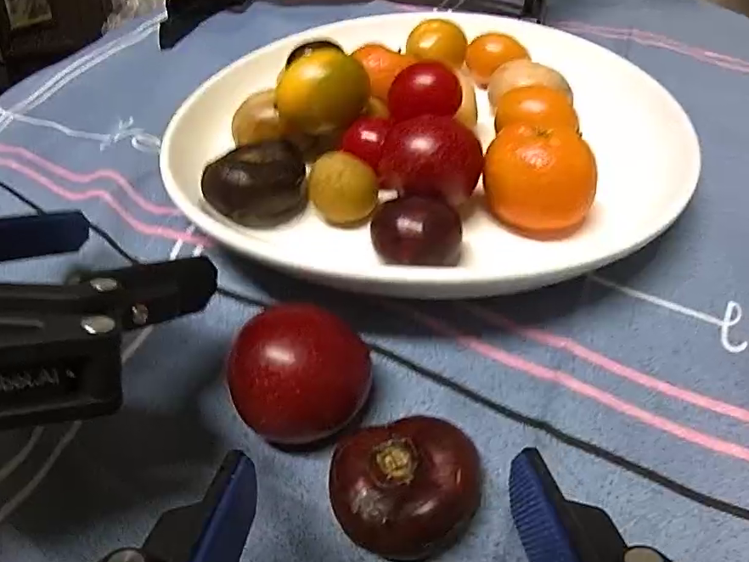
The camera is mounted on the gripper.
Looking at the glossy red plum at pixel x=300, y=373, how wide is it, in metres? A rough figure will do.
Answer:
Around 0.04 metres
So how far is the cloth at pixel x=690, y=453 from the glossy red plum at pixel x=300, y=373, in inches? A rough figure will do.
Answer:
Around 5 inches
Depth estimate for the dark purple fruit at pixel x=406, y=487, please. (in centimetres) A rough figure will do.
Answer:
Around 13 centimetres
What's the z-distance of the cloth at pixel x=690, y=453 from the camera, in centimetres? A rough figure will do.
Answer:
Around 14 centimetres
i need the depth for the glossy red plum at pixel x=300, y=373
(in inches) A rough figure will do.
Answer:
Around 5 inches
